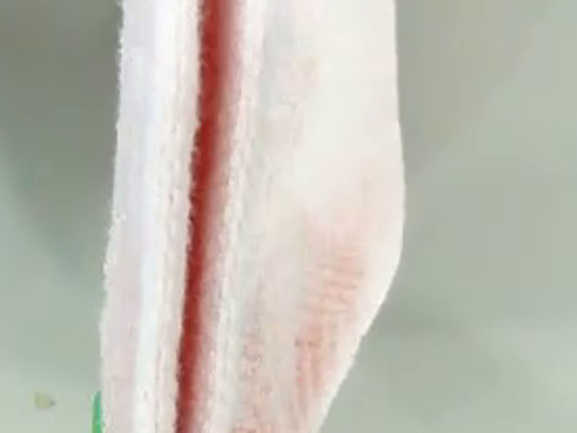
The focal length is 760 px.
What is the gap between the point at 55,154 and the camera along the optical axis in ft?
1.859

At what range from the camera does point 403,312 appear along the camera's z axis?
56.9cm

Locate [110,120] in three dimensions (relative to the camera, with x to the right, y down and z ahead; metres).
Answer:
(-0.132, -0.072, 0.555)

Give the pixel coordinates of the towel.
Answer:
(257, 139)

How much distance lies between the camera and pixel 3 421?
0.627 metres

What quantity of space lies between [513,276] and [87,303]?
0.332 m

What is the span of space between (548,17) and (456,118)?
10.0cm

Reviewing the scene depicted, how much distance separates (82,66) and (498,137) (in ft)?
1.013

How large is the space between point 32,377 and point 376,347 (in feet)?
0.948

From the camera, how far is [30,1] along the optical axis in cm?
54.0

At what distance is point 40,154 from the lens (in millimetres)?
567

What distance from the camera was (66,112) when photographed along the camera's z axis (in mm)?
557

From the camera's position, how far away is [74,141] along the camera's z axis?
0.563 meters

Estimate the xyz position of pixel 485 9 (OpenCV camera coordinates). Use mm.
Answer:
(142, -144, 515)

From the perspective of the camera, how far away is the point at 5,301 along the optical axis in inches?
23.56
